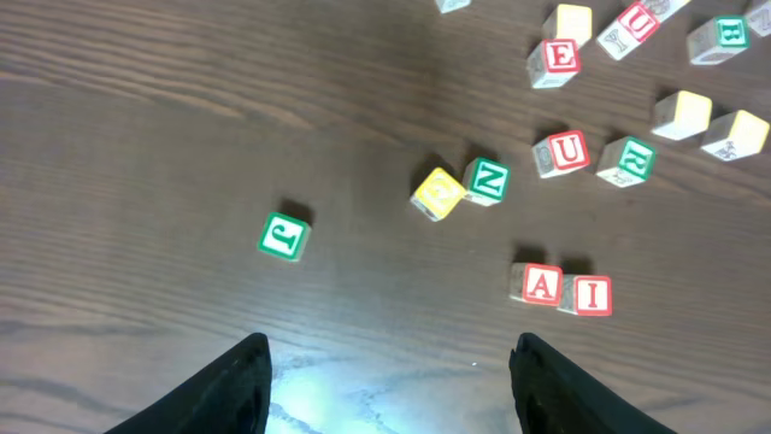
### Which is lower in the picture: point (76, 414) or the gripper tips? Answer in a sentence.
Point (76, 414) is lower in the picture.

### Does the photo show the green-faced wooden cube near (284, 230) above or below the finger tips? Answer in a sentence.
The green-faced wooden cube near (284, 230) appears above the finger tips in the photo.

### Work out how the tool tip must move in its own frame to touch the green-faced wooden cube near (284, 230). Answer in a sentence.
It's 7.7 cm to the left, 6.6 cm down and 18.8 cm forward.

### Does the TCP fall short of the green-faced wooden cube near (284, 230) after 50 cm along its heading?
No.

